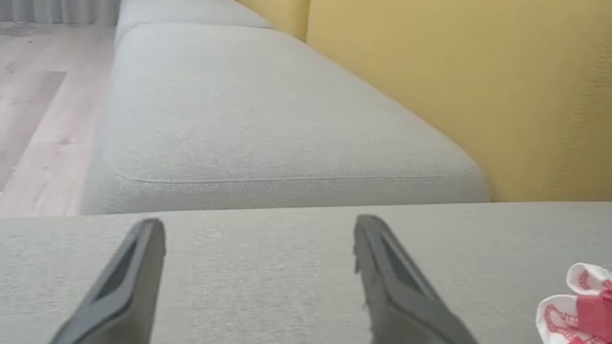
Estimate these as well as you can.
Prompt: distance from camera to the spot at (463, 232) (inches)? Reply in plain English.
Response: 17.3 inches.

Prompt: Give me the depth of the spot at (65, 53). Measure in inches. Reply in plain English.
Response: The spot at (65, 53) sits about 98.2 inches away.

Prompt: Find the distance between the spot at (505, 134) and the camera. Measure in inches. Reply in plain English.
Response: Depth: 29.6 inches.

